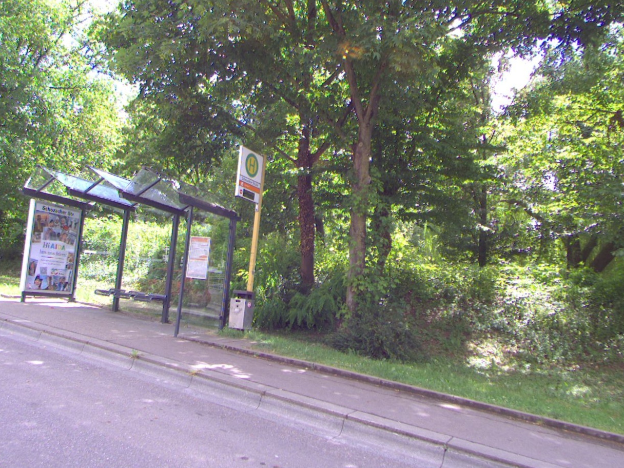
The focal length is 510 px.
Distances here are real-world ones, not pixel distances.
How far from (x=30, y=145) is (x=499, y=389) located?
13.3 metres

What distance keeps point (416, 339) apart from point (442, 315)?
142 cm

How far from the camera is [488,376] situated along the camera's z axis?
30.9ft

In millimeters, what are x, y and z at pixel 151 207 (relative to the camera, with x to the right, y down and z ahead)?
(-3229, -518, 10000)

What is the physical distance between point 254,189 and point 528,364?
640cm

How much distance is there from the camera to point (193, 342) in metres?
8.38

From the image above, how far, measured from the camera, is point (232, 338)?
357 inches

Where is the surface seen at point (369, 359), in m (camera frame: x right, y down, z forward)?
(1.02, 2.18, 9.09)

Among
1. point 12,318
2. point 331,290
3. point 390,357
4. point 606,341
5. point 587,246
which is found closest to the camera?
point 12,318

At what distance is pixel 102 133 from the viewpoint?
21806 millimetres

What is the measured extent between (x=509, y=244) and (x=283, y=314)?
45.1 ft

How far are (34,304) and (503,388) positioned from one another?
9.39 metres

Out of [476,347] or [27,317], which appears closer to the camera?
[27,317]

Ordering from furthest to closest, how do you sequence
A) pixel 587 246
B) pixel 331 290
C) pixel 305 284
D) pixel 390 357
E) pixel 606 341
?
1. pixel 587 246
2. pixel 305 284
3. pixel 331 290
4. pixel 606 341
5. pixel 390 357

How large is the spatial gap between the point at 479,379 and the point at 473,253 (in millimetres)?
12383

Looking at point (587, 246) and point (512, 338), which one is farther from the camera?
point (587, 246)

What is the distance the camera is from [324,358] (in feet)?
26.3

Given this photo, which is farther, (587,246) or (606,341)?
(587,246)

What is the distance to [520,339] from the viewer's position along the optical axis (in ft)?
37.8

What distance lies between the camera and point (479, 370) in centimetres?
998

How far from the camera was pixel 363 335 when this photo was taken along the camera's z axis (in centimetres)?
950

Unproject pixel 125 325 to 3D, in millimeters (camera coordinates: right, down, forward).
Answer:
(-3552, 1681, 9342)

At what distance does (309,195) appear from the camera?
13.7 m
